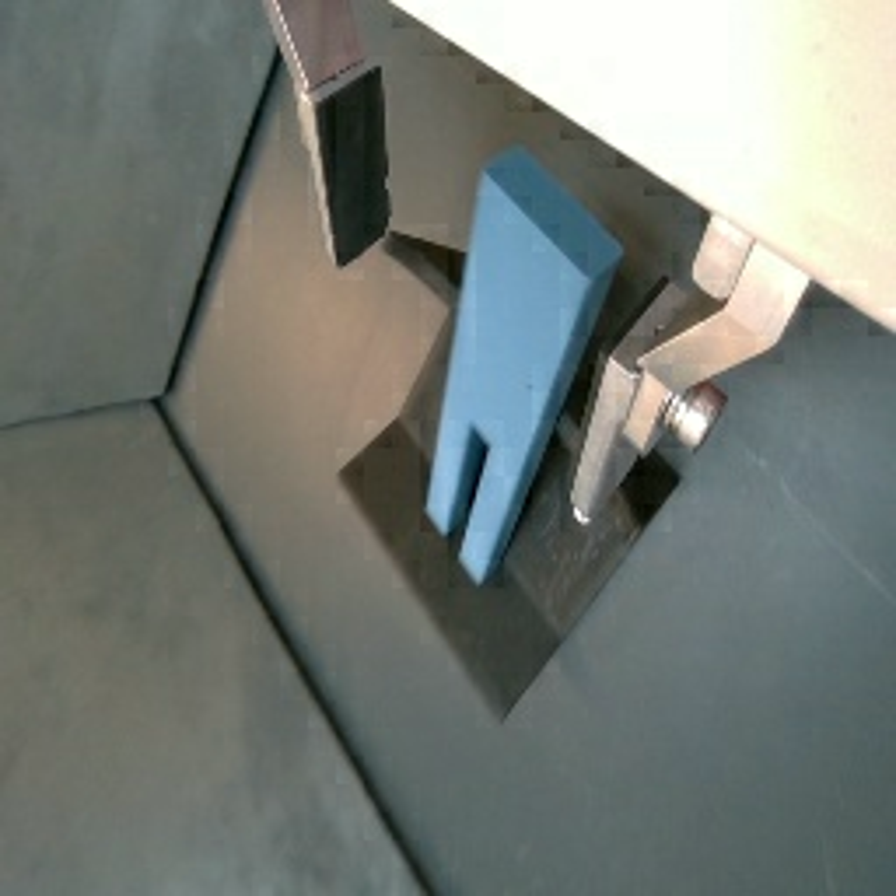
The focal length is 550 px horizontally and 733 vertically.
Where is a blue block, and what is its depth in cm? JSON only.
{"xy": [540, 267], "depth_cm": 14.5}
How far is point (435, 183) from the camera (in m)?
0.277
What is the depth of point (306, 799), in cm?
32.6
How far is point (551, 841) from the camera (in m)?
0.274
